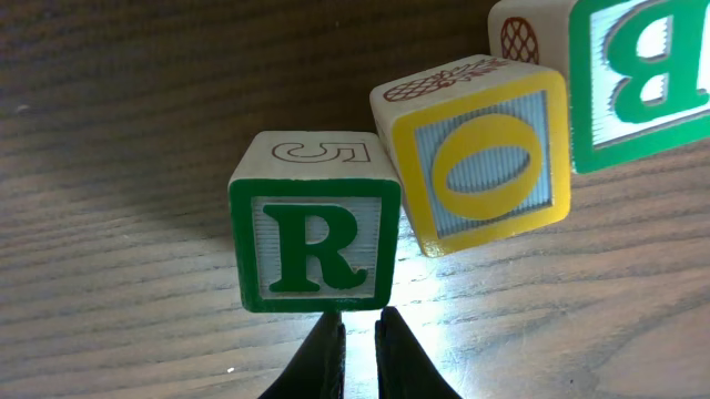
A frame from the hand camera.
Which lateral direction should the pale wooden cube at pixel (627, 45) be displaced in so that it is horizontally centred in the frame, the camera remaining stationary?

Left.

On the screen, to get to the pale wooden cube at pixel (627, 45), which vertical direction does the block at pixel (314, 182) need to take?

Up.

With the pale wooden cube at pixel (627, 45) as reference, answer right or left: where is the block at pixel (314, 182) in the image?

Left.

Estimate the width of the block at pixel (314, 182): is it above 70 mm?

No.

